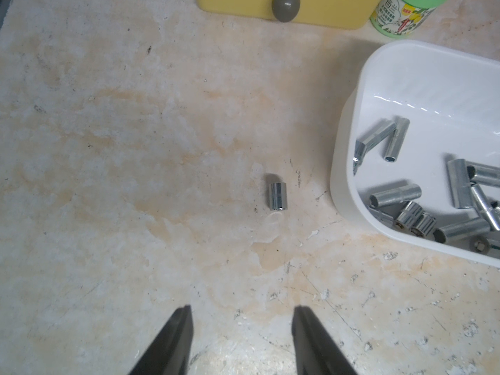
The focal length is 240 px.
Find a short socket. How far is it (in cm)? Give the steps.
Pixel: (277, 196)
Edge pixels: (276, 181), (278, 210)
Apparent size = √((278 - 276)² + (210 - 181)²) = 29 px
Real size ≈ 2.7 cm
Distance from the camera = focal length × real size / apparent size = 240 × 2.7 / 29 = 22.3 cm
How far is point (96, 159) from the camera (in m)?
0.242
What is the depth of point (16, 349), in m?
0.210
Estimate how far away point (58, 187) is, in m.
0.235
